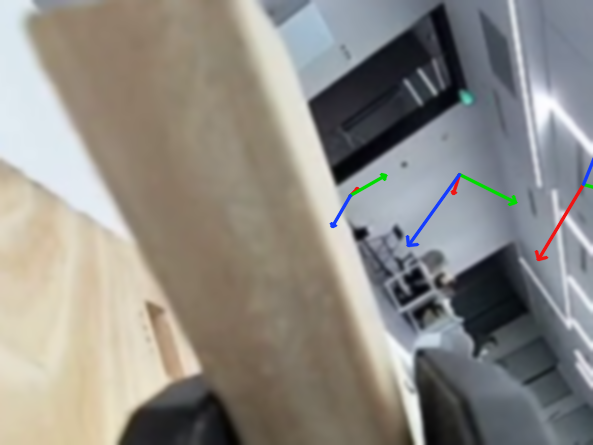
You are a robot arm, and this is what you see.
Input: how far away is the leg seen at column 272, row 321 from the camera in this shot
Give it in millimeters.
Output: 72 mm
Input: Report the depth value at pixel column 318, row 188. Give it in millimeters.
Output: 74 mm
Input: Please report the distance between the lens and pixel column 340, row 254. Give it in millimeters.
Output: 73 mm
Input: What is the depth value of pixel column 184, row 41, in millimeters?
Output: 70 mm
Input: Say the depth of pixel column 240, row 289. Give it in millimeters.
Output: 72 mm
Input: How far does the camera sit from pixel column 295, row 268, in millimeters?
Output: 71 mm
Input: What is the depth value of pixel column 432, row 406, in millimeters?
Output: 77 mm
